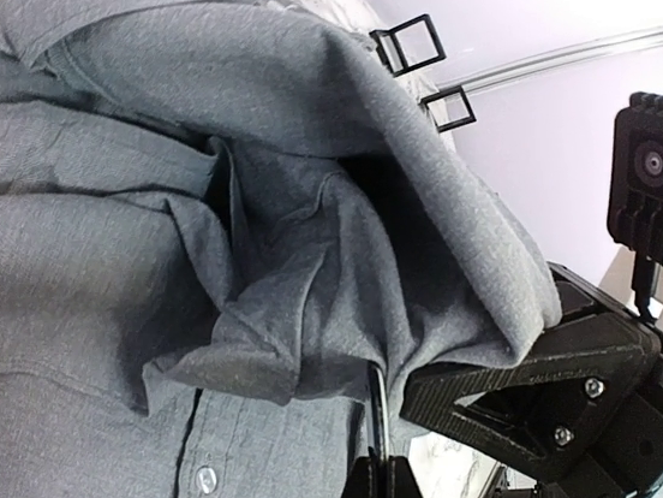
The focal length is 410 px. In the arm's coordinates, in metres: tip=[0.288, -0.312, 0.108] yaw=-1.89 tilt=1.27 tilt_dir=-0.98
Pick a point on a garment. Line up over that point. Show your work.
Garment: pixel (231, 218)
Where the gripper would land: (160, 445)
Gap right in the picture ≈ 0.001 m
Gap up in the picture ≈ 0.093 m
Picture right, in the arm's axes = (cos(yaw), sin(yaw)) = (cos(-1.89), sin(-1.89)) = (-0.314, -0.949)
Picture up, in the arm's axes = (-sin(yaw), cos(yaw)) = (0.949, -0.314)
Move = gap right * picture right + gap up * picture up = 0.001 * (-0.314, -0.949) + 0.093 * (0.949, -0.314) = (0.088, -0.030) m
Goal = tip + move = (0.288, -0.312) + (0.088, -0.030) = (0.376, -0.342) m
Length of the move = sqrt(0.088^2 + (-0.030)^2) = 0.093 m
Lined up before the move (within 0.02 m)? 0.093 >= 0.02, so no
